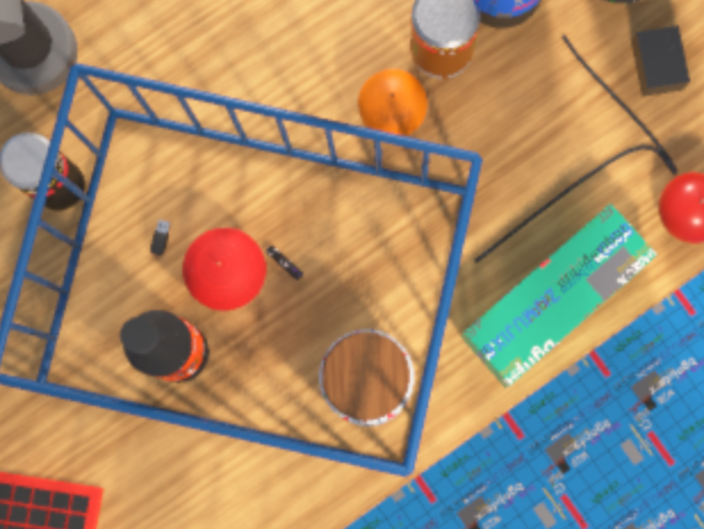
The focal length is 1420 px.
From the viewpoint of this photo, the spot at x=636, y=119 is 1.45 m away.
The estimated depth of the spot at x=203, y=343 from the camera is 1.40 m.
The distance between the lens and the spot at x=645, y=37 is 1.43 m.
From the viewpoint of this photo, the spot at x=354, y=416 is 1.32 m away.
A string stretched from the spot at x=413, y=181 to the spot at x=203, y=343 would measure 0.27 m.
